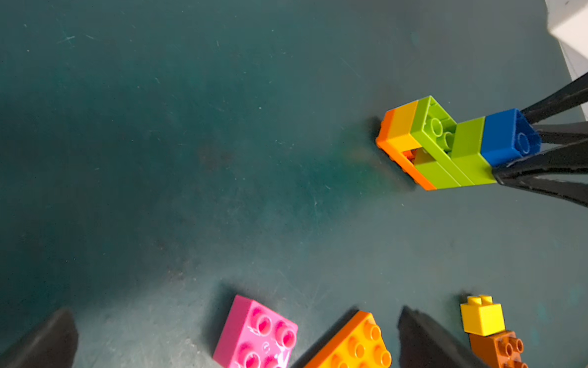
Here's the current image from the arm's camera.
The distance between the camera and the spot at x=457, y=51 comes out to 36.4 centimeters.
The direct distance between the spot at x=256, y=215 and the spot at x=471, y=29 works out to 34.0 centimeters.
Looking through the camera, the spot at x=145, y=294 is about 15.6 centimeters away.
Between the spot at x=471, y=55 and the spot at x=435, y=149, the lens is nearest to the spot at x=435, y=149.
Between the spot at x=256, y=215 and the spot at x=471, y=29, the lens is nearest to the spot at x=256, y=215.
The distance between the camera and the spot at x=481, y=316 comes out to 29.1 centimeters.
